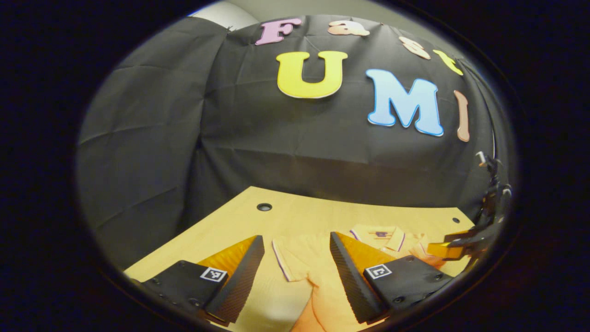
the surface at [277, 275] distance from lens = 24cm
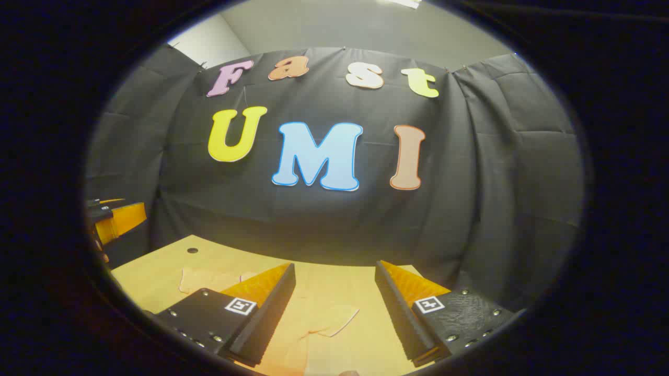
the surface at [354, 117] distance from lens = 64cm
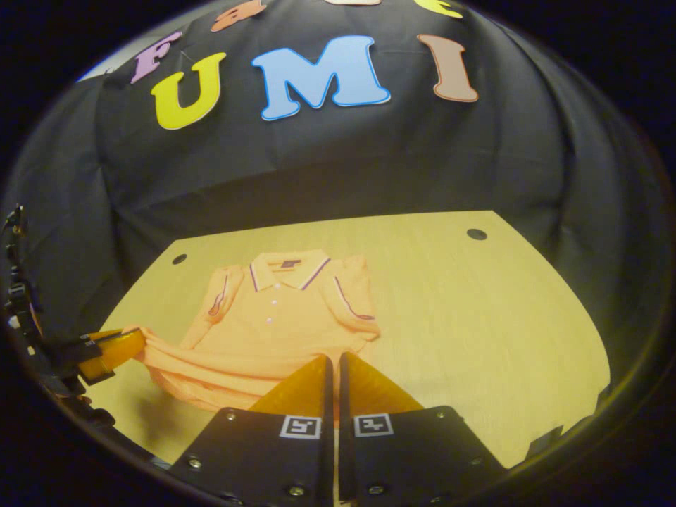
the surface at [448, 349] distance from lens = 27cm
